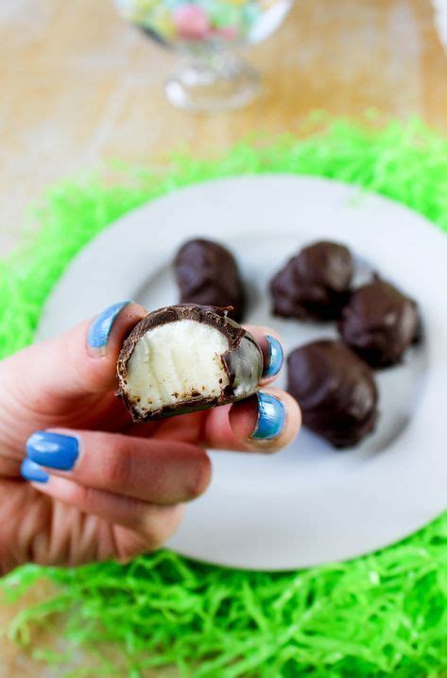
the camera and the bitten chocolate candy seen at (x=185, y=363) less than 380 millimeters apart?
Yes

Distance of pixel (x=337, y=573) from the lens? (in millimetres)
Approximately 360 millimeters

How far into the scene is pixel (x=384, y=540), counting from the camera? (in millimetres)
Approximately 357 millimeters

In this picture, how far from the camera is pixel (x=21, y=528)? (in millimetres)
Approximately 330 millimeters

